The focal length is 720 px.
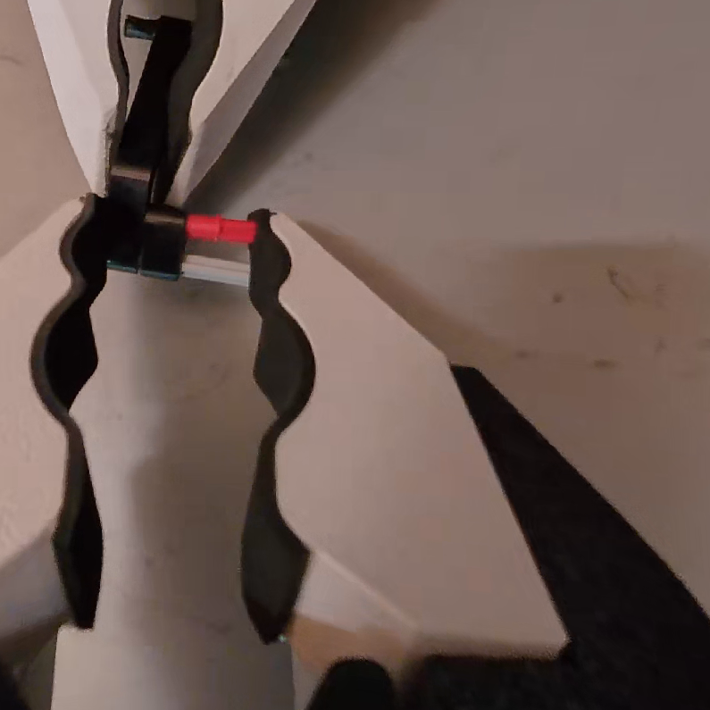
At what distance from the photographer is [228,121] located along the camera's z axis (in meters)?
0.139

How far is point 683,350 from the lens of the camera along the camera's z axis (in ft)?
0.572

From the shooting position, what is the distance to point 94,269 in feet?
0.400

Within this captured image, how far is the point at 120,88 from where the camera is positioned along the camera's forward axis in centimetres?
12.4

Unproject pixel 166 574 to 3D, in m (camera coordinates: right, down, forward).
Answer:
(-0.043, 0.048, 0.157)

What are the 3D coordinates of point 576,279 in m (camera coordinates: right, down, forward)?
(0.044, -0.018, 0.174)

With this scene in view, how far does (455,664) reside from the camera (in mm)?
69

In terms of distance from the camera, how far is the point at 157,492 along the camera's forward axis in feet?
0.520

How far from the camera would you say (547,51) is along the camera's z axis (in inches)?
7.09

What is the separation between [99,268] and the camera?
12.0 centimetres

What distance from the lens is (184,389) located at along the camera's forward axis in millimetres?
162
